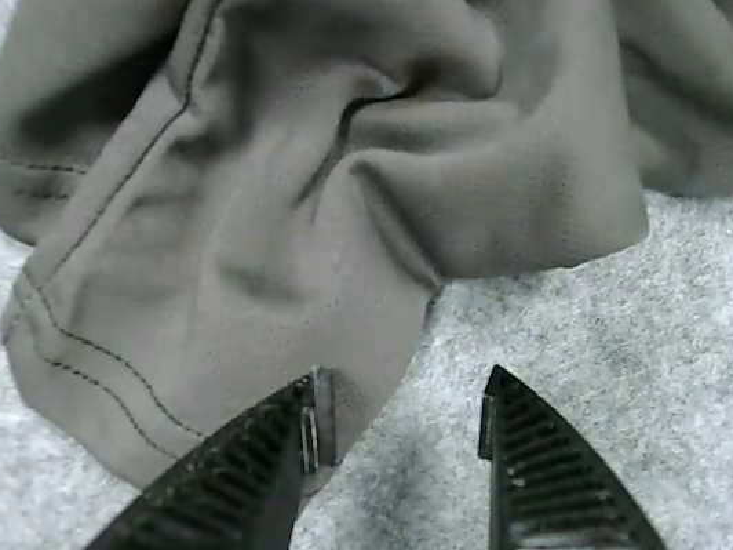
| point (722, 263) depth estimate | 15.0 centimeters |
| camera range to point (218, 495) | 9.3 centimeters |
| depth to the crumpled grey shirt near (320, 171) | 12.1 centimeters |
| point (711, 335) depth estimate | 15.1 centimeters |
| measured depth of point (671, 432) | 15.1 centimeters |
| point (65, 502) depth estimate | 13.5 centimeters |
| point-to-point distance point (671, 432)–point (608, 268) | 4.3 centimeters |
